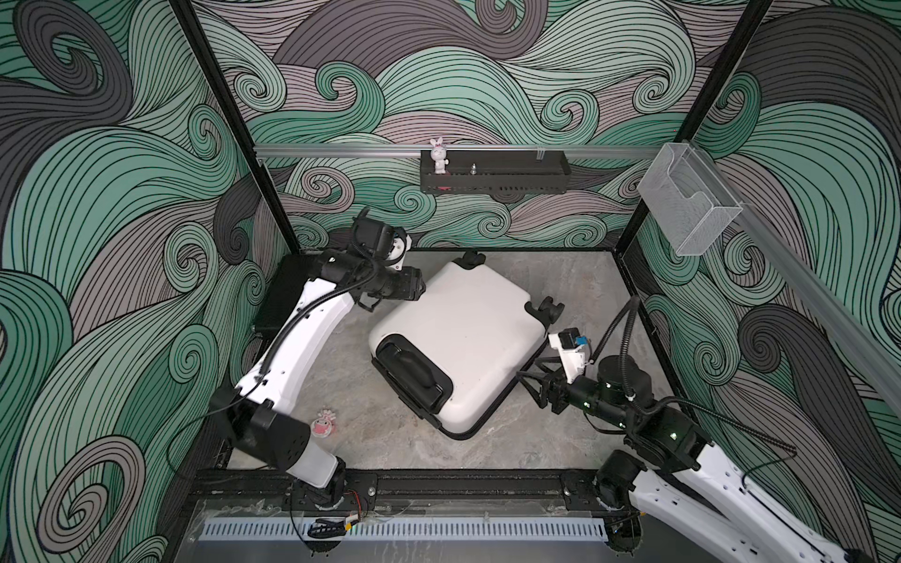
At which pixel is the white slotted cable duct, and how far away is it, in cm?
(286, 528), 70.9 cm
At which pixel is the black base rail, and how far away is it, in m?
(368, 490), 0.744 m
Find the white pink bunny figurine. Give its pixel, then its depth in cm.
(438, 151), 90.1 cm
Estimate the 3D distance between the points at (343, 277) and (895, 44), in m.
0.905
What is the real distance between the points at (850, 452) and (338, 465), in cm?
88.9
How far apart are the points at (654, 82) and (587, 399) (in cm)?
79.2
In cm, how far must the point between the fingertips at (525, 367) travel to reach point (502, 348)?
6.7
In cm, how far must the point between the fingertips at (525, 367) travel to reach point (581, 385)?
12.4
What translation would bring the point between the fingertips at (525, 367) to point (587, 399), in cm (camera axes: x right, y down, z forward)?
7.7, 2.4, -11.4
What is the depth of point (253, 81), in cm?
84.5
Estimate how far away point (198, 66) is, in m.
0.790
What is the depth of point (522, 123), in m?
0.929
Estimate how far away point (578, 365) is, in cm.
60.8
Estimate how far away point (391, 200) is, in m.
1.121
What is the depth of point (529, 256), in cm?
123.2
